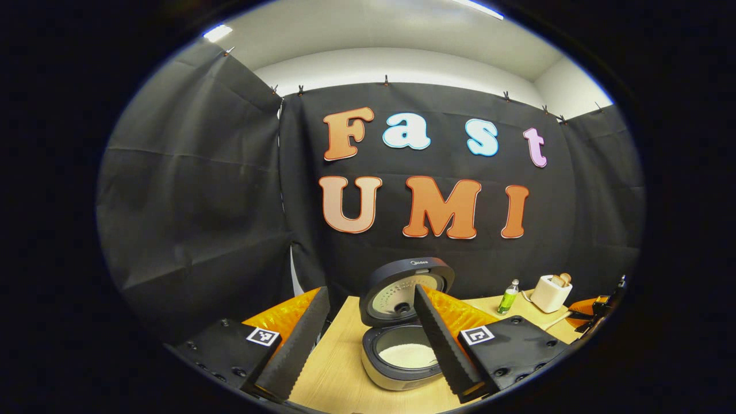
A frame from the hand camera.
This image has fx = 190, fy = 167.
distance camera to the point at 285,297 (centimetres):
89.4
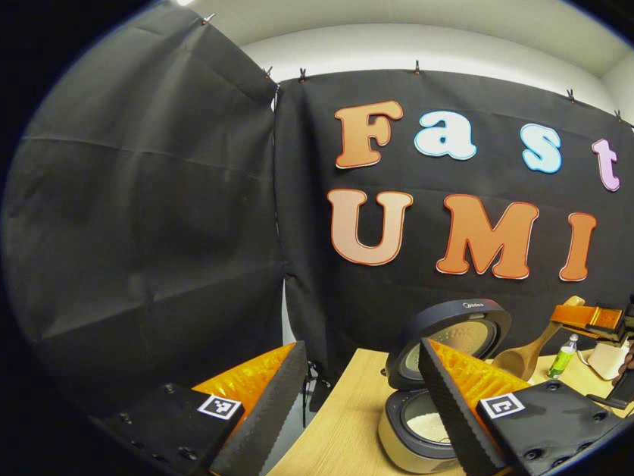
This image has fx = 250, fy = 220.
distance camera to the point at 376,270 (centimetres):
90.2
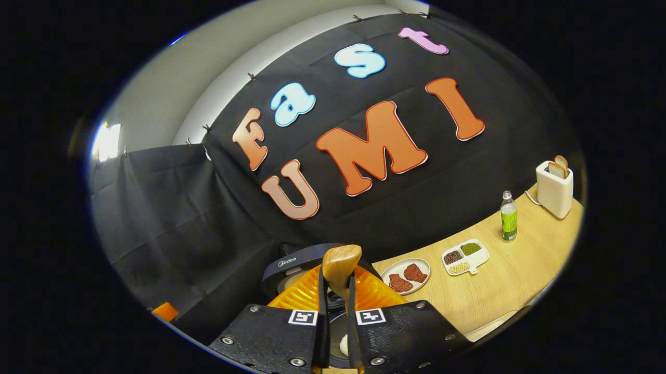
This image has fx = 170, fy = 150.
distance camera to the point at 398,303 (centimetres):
7.3
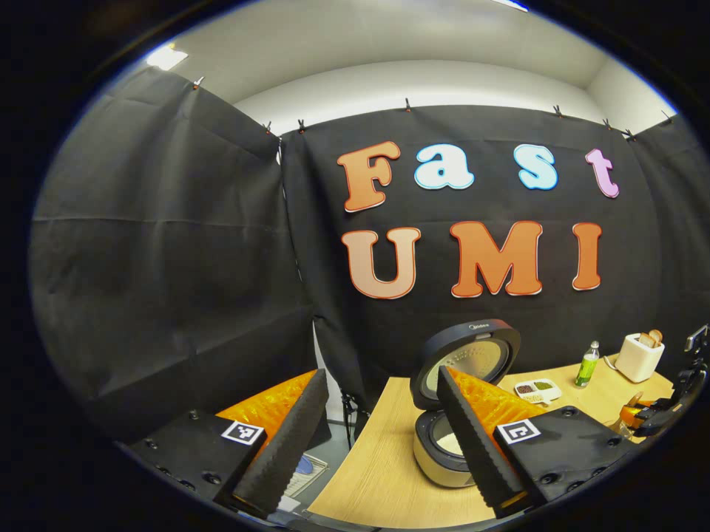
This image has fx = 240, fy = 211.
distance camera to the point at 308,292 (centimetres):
109.1
